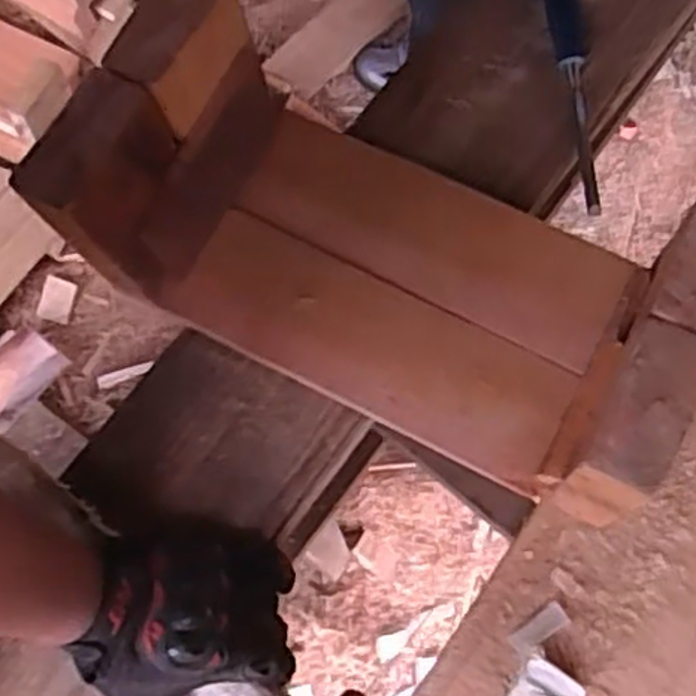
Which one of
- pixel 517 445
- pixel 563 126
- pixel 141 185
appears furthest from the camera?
pixel 563 126

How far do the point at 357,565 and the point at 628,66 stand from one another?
82.0 centimetres

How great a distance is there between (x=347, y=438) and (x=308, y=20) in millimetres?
966

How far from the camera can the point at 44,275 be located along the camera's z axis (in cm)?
133.6

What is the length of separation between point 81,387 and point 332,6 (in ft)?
2.278

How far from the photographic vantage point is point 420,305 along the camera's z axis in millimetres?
661

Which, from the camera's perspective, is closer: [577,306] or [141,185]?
[141,185]

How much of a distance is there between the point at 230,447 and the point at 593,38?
42.2 centimetres

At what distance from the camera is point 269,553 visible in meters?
0.629

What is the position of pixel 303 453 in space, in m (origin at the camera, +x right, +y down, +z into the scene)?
(-0.031, 0.076, 0.652)

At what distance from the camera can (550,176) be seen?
713mm

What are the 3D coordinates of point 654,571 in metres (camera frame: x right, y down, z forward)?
(0.209, 0.152, 0.614)

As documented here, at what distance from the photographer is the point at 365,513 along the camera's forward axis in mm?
1298

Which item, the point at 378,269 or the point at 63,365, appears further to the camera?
the point at 63,365

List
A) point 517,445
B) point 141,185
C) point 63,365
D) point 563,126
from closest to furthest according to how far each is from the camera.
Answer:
point 141,185 < point 517,445 < point 563,126 < point 63,365

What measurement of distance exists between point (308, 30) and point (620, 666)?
1111mm

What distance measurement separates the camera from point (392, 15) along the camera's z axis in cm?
136.3

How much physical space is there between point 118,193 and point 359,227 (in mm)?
204

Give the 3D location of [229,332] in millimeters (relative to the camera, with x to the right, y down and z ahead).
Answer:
(-86, -11, 662)

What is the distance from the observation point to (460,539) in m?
1.314

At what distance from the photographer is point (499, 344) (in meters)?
0.635

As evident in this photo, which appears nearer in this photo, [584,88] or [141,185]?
[141,185]

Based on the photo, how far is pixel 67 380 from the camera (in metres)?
1.333
